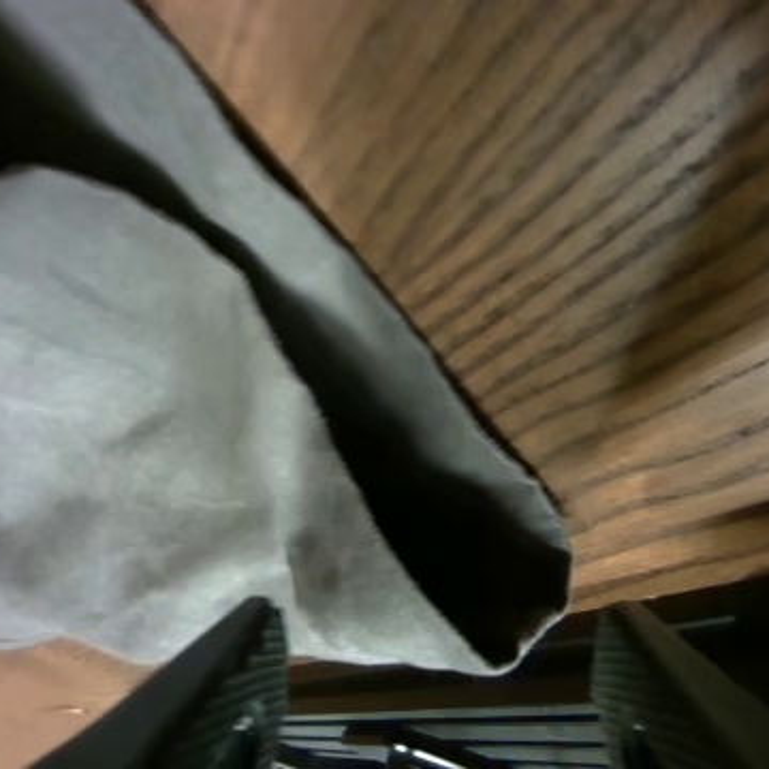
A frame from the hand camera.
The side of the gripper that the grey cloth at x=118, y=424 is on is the left.
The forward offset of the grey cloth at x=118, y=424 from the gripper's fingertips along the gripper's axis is 3.0 cm.
